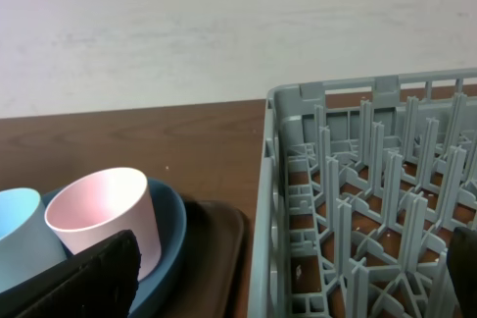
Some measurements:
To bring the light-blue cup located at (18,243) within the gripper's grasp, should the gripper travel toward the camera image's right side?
no
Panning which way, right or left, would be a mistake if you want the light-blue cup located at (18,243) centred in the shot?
right
